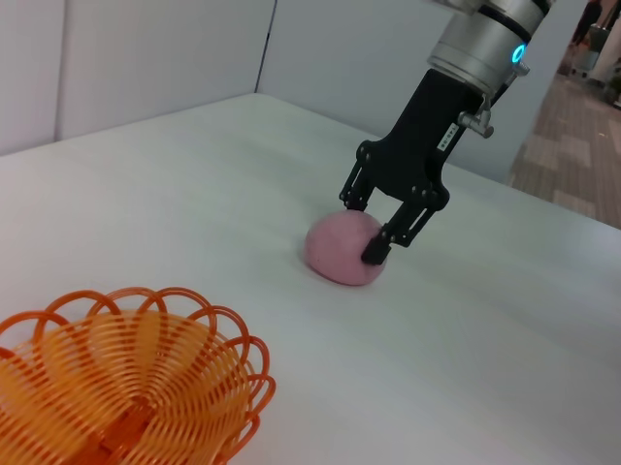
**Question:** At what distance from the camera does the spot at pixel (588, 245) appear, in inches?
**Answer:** It's about 25.9 inches away.

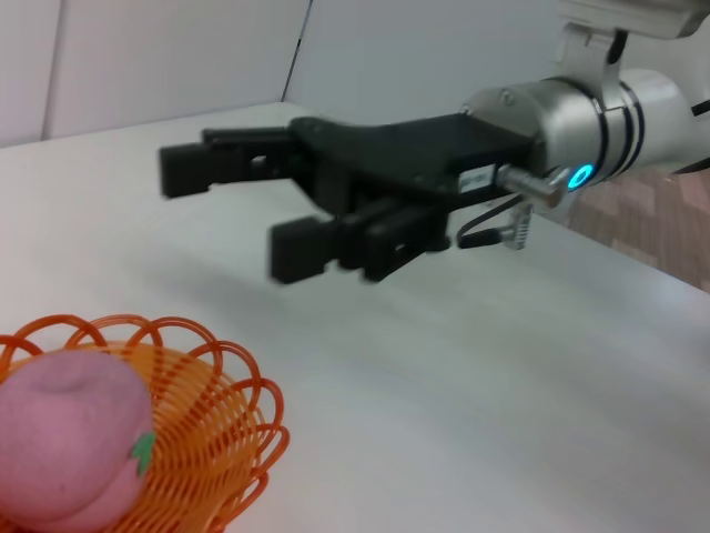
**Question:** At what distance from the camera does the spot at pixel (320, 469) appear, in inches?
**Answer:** It's about 12.4 inches away.

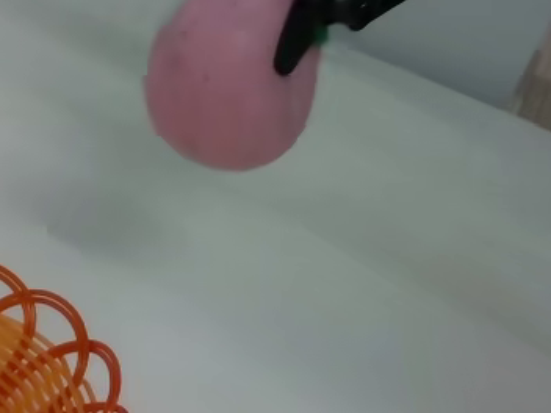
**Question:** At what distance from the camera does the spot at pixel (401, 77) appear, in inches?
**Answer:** It's about 31.1 inches away.

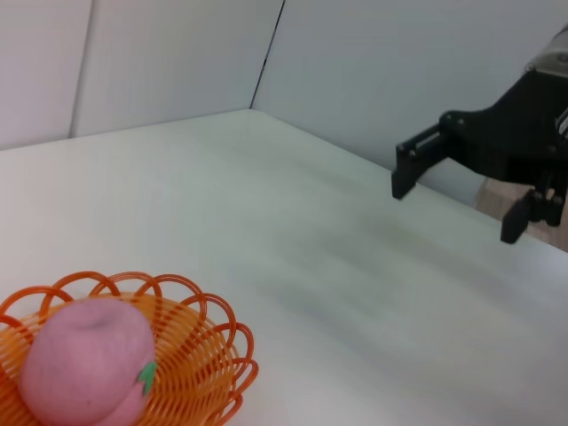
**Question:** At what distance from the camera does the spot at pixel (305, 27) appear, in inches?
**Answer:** It's about 32.2 inches away.

